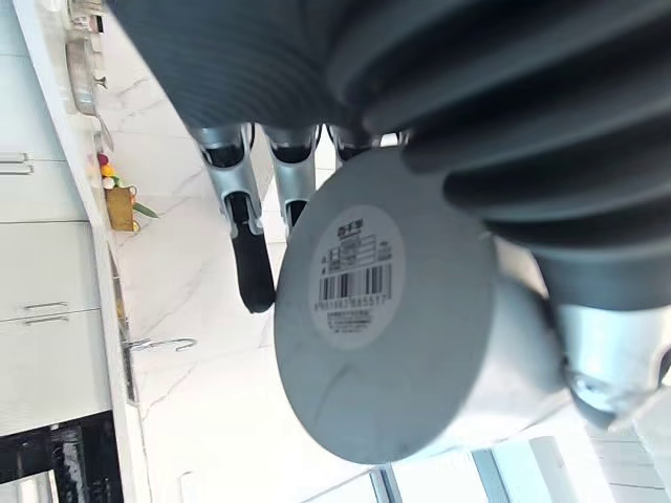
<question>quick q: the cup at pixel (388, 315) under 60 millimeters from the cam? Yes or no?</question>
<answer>No.</answer>
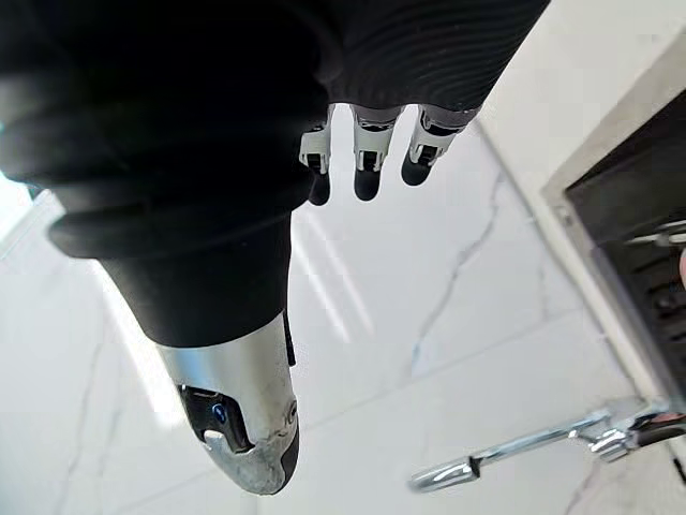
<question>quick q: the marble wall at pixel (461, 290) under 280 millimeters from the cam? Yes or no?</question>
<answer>No.</answer>
